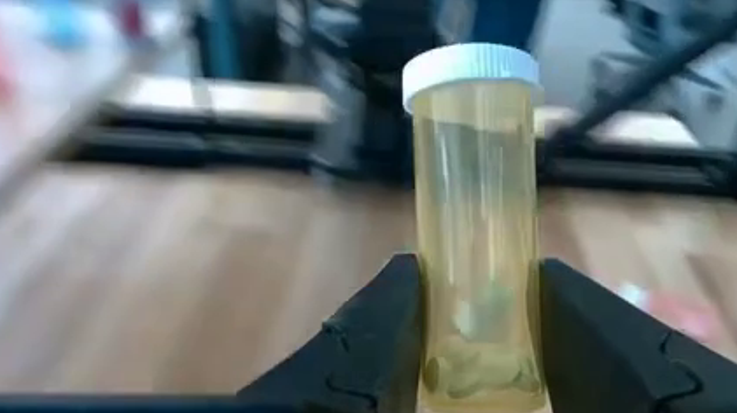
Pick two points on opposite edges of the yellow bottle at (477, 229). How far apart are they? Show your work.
Physical span ≈ 2.1 cm
Opposite edges: (417, 232), (534, 228)
Span in pixels = √((534 − 417)² + (232 − 228)²) = 117 px
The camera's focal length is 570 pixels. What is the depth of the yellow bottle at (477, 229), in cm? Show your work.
Distance = focal length × physical span / span in pixels = 570 × 2.1 / 117 = 10.2 cm
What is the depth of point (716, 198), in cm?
55.0
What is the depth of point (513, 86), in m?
0.106
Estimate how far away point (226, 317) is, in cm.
37.7
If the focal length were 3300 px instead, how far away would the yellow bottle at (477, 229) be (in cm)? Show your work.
Distance = focal length × physical span / span in pixels = 3300 × 2.1 / 117 = 59.2 cm
